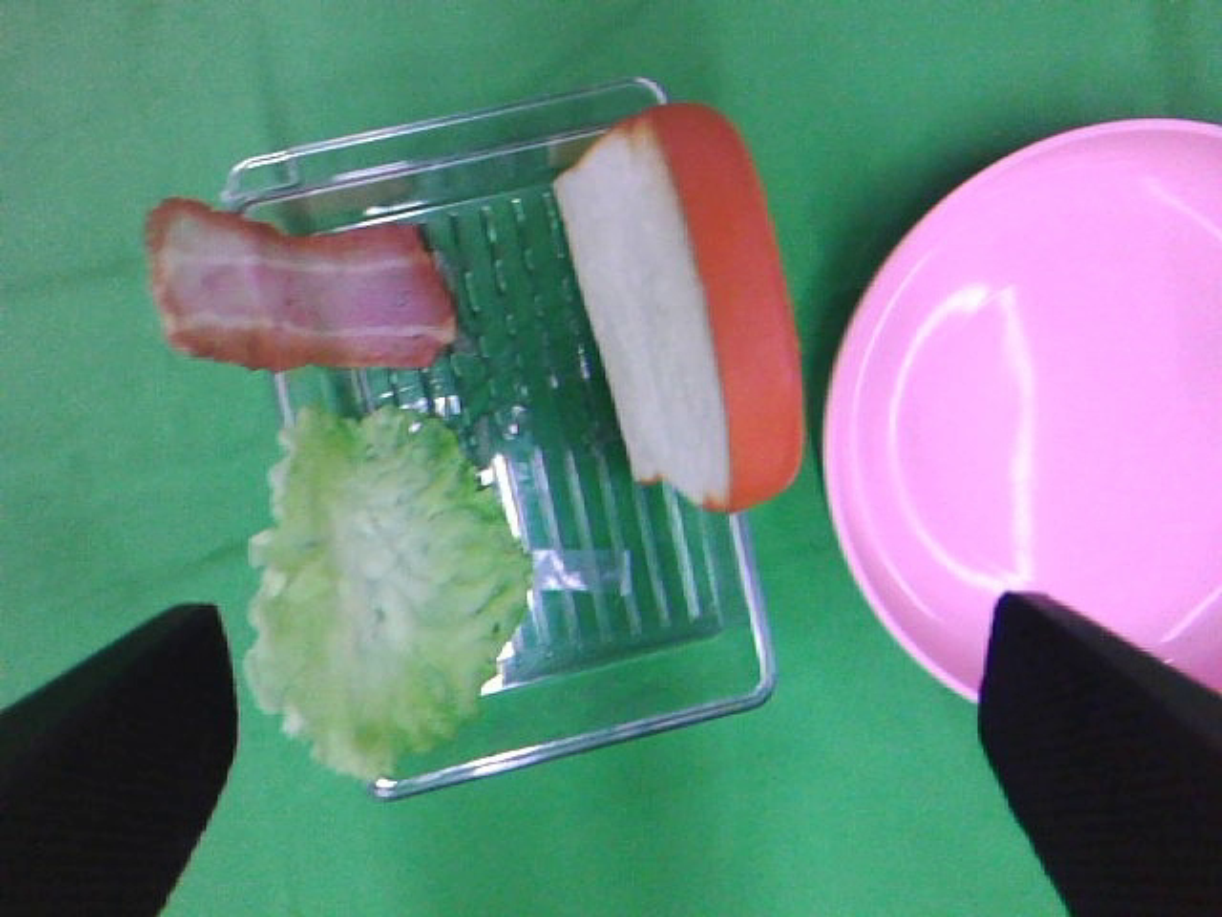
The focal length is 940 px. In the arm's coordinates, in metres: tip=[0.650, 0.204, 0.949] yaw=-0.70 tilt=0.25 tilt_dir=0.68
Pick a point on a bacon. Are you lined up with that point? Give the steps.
Bacon: pixel (249, 295)
Going straight down, the gripper lands at: (564, 433)
Gap right in the image ≈ -0.092 m
Gap up in the image ≈ 0.045 m
Image right, in the arm's axes = (cos(yaw), sin(yaw)) = (cos(-0.70), sin(-0.70)) = (0.765, -0.644)
Image up, in the arm's axes = (-sin(yaw), cos(yaw)) = (0.644, 0.765)
Move = gap right × image right + gap up × image up = -0.092 × (0.765, -0.644) + 0.045 × (0.644, 0.765) = (-0.041, 0.094) m
Target = tip + move = (0.650, 0.204) + (-0.041, 0.094) = (0.609, 0.298) m
Length of the move = √((-0.041)² + 0.094²) = 0.103 m
Lined up (within 0.02 m)? 0.103 ≥ 0.02, so no
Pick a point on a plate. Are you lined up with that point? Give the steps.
Plate: pixel (1024, 419)
Going straight down, the gripper lands at: (564, 433)
Gap right in the image ≈ 0.167 m
Gap up in the image ≈ 0.008 m
Image right, in the arm's axes = (cos(yaw), sin(yaw)) = (cos(-0.70), sin(-0.70)) = (0.765, -0.644)
Image up, in the arm's axes = (-sin(yaw), cos(yaw)) = (0.644, 0.765)
Move = gap right × image right + gap up × image up = 0.167 × (0.765, -0.644) + 0.008 × (0.644, 0.765) = (0.133, -0.101) m
Target = tip + move = (0.650, 0.204) + (0.133, -0.101) = (0.783, 0.103) m
Length of the move = √(0.133² + (-0.101)²) = 0.167 m
Lined up (within 0.02 m)? 0.167 ≥ 0.02, so no
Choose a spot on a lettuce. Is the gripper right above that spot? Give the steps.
Lettuce: pixel (388, 602)
Going straight down, the gripper lands at: (564, 433)
Gap right in the image ≈ -0.057 m
Gap up in the image ≈ -0.055 m
Image right, in the arm's axes = (cos(yaw), sin(yaw)) = (cos(-0.70), sin(-0.70)) = (0.765, -0.644)
Image up, in the arm's axes = (-sin(yaw), cos(yaw)) = (0.644, 0.765)
Move = gap right × image right + gap up × image up = -0.057 × (0.765, -0.644) + (-0.055) × (0.644, 0.765) = (-0.079, -0.005) m
Target = tip + move = (0.650, 0.204) + (-0.079, -0.005) = (0.571, 0.199) m
Length of the move = √((-0.079)² + (-0.005)²) = 0.079 m
Lined up (within 0.02 m)? 0.079 ≥ 0.02, so no
